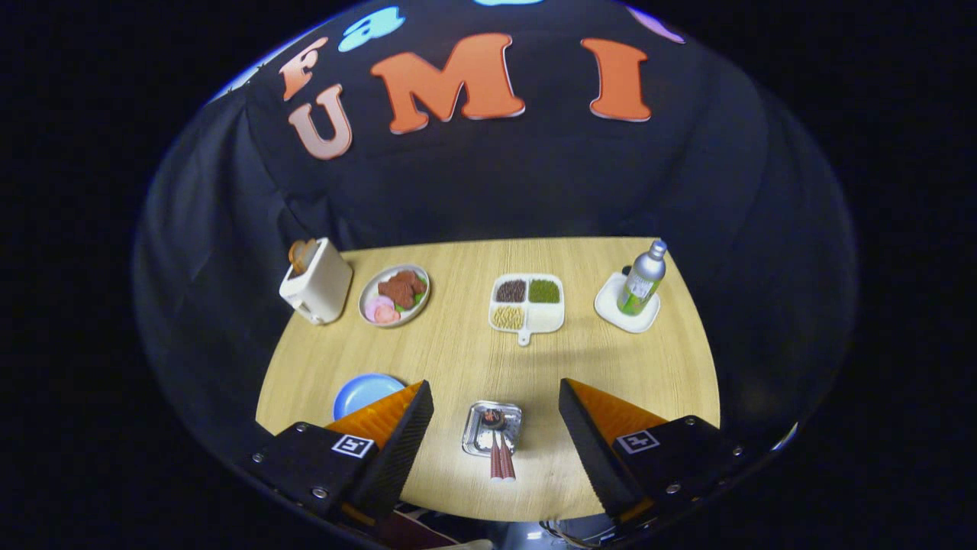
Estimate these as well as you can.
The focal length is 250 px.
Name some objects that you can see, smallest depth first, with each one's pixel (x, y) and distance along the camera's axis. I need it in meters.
- square metal tray: [476, 438], 0.270 m
- green bottle: [647, 271], 0.337 m
- blue plate: [362, 390], 0.413 m
- white divided tray: [605, 302], 0.469 m
- white divided tray: [538, 318], 0.470 m
- bread slice: [301, 253], 0.483 m
- white toaster: [319, 294], 0.501 m
- round food plate: [377, 310], 0.550 m

